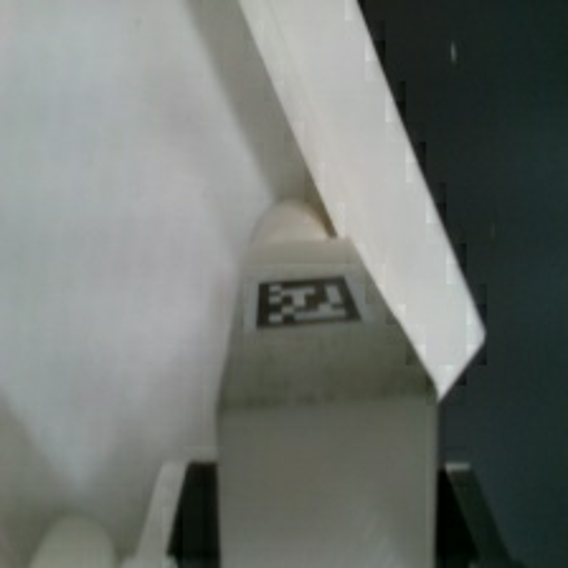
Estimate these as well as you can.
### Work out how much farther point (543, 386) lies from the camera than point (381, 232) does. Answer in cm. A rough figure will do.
4 centimeters

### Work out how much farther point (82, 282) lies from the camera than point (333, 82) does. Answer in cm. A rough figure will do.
3 centimeters

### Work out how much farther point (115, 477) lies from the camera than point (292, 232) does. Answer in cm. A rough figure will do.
3 centimeters

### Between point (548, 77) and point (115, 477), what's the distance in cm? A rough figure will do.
19 centimeters

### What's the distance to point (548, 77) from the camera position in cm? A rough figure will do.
15 centimeters

